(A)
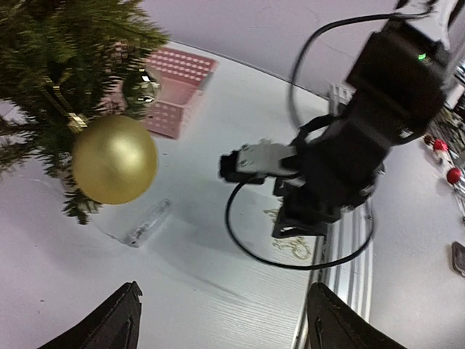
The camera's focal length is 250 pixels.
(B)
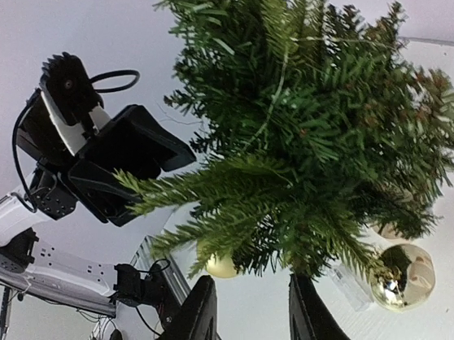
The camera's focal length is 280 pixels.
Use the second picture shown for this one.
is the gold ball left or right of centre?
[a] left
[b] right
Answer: b
